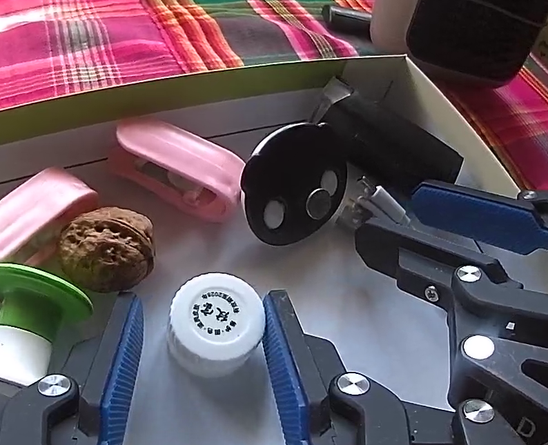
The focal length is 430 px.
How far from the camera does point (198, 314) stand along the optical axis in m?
0.112

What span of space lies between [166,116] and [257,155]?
4.2 cm

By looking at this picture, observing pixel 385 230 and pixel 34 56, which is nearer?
pixel 385 230

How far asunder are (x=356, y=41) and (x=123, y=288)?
0.702ft

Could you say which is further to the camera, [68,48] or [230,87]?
[68,48]

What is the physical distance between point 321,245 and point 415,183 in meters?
0.046

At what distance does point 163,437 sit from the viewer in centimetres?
10.9

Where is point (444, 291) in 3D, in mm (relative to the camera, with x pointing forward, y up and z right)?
(113, -20, 49)

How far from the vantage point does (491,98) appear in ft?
0.868

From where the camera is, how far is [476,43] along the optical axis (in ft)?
0.724

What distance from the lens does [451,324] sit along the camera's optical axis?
10.4cm

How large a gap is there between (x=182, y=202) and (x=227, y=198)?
0.069 ft

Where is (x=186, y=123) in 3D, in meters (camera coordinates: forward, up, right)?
(0.156, 0.038, -0.033)

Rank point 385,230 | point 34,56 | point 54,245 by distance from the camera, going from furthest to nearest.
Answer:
point 34,56 → point 385,230 → point 54,245

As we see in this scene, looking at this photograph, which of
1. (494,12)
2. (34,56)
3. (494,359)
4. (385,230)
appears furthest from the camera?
(494,12)

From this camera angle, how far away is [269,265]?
0.486ft

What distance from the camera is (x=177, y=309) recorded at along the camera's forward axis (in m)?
0.111

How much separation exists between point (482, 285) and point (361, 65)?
115mm

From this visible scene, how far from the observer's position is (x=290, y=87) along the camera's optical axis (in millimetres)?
168

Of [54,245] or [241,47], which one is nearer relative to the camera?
[54,245]

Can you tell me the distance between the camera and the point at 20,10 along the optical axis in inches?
7.99

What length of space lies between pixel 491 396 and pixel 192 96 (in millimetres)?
134

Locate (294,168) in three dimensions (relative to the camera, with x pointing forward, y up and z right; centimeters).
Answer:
(14.2, 1.8, 0.7)
